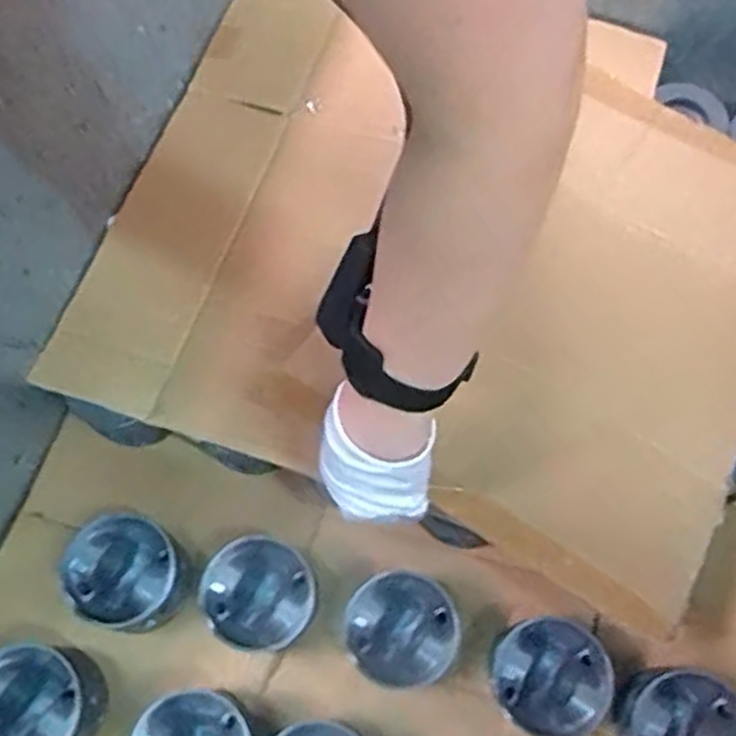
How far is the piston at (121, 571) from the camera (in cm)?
66.6
